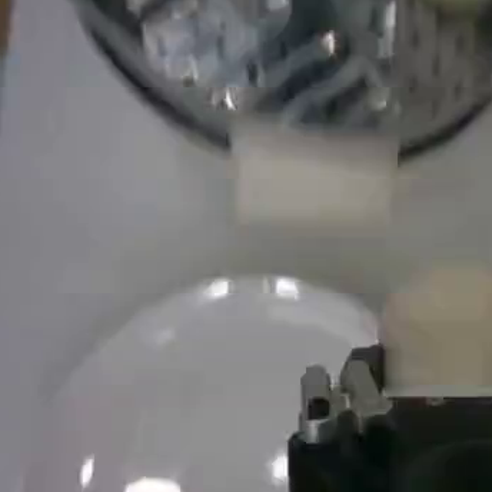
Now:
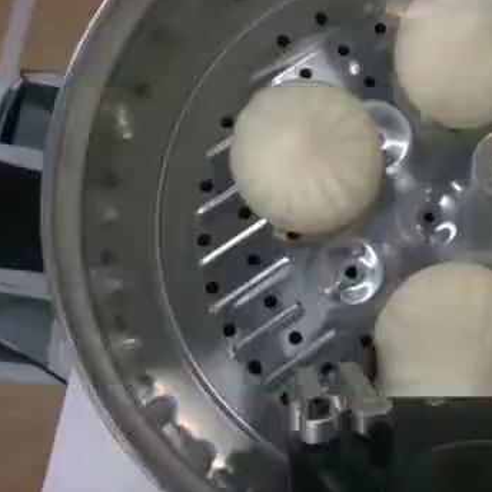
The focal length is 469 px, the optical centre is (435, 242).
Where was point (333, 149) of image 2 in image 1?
out of view
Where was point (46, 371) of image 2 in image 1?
out of view
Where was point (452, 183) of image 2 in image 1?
out of view
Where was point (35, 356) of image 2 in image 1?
out of view
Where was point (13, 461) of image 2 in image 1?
out of view
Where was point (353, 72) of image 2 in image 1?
out of view
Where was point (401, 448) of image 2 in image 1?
on the gripper
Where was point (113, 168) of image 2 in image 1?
out of view
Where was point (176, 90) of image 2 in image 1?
out of view
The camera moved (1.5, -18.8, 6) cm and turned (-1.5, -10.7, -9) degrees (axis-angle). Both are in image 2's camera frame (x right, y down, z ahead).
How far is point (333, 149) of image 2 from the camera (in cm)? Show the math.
Match in image 1: out of view, so can't triangulate
Depth ≈ 21.0 cm
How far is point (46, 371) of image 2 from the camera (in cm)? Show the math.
Match in image 1: out of view, so can't triangulate
Depth ≈ 82.0 cm
